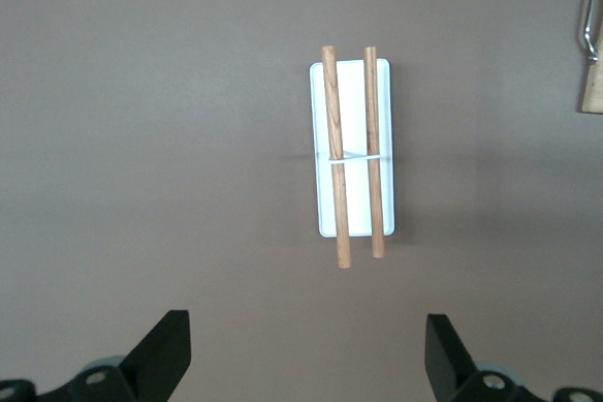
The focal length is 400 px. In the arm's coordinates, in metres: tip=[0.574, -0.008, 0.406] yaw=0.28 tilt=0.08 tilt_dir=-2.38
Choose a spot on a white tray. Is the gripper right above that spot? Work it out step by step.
White tray: at (349, 69)
Spot straight below the gripper: (341, 211)
Offset right in the picture ~ 0.007 m
Offset up in the picture ~ 0.170 m
Picture right, in the arm's axes = (cos(yaw), sin(yaw)) = (cos(0.28), sin(0.28)) = (0.961, 0.276)
Picture up, in the arm's axes = (-sin(yaw), cos(yaw)) = (-0.276, 0.961)
Move = offset right * picture right + offset up * picture up = 0.007 * (0.961, 0.276) + 0.170 * (-0.276, 0.961) = (-0.040, 0.165) m
New position = tip + move = (0.574, -0.008) + (-0.040, 0.165) = (0.534, 0.157) m
Distance to move = sqrt((-0.040)**2 + 0.165**2) = 0.170 m
Lined up (within 0.02 m)? 0.170 >= 0.02, so no
